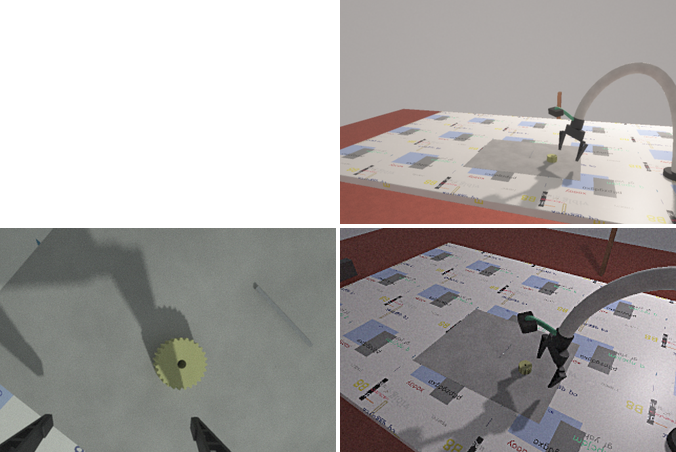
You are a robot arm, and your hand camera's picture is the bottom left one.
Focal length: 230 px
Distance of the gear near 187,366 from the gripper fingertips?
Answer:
68 mm
